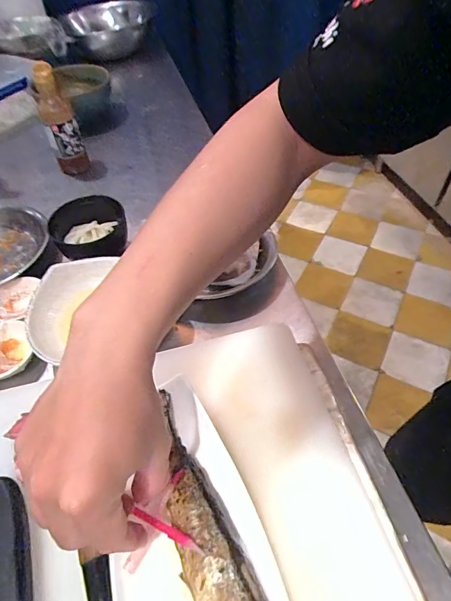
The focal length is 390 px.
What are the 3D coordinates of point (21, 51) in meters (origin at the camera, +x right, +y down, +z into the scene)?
(-0.406, -0.494, 0.772)

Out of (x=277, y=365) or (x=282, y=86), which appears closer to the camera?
(x=282, y=86)

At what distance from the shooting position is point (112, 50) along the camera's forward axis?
89.4cm

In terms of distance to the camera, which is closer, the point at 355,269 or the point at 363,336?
the point at 363,336

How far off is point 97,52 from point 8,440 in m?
0.89

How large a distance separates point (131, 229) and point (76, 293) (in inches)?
6.46

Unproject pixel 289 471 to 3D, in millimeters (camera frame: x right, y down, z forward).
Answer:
(50, 135, 306)

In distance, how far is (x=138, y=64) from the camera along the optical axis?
88.9 centimetres

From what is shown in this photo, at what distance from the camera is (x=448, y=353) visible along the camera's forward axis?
126.5cm

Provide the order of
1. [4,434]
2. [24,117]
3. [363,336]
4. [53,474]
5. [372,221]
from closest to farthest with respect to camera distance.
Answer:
1. [53,474]
2. [4,434]
3. [24,117]
4. [363,336]
5. [372,221]

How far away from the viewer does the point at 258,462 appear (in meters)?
0.31

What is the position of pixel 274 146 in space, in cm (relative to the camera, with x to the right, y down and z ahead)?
(3.7, -11.6, 29.3)

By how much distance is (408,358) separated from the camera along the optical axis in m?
1.27

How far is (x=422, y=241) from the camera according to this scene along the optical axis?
159.5 centimetres

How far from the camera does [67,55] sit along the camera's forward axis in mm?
840

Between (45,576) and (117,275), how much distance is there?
20.4 centimetres

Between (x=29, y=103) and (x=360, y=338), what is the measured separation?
1.14m

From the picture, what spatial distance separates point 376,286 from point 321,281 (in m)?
0.21

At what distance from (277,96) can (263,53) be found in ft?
1.98

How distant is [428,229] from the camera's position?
1647mm

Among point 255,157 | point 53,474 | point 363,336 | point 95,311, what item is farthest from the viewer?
point 363,336

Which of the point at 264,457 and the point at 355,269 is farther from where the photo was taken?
the point at 355,269

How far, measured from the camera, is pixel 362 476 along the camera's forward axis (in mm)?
317
